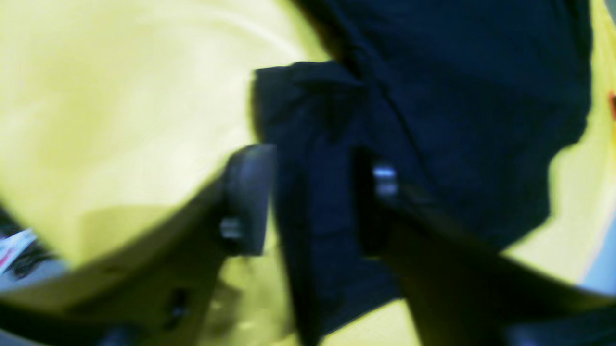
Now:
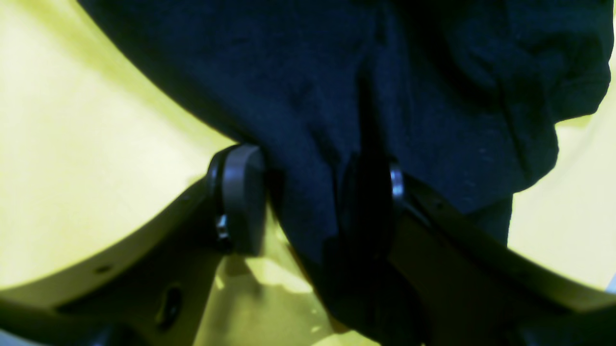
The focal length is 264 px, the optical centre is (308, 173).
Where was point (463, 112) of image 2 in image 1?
[468, 217]
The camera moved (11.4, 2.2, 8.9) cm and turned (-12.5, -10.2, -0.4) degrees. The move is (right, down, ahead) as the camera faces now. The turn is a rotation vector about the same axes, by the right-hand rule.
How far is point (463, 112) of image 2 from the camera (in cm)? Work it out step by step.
Match in image 1: (468, 217)
Lens distortion: small
Corrected for the turn = (468, 217) rotated by (12.5, 10.2, 0.4) degrees = (538, 162)
Disparity in x = 538 - 463 = 75 px
Pixels from centre = 538 - 308 = 230 px
Depth = (focal length · move right - pixels from centre · move ahead) / disparity = (264 · 11.4 - 230 · 8.9) / 75 = (3009.6 - 2047) / 75 = 962.6 / 75 = 12.8 cm
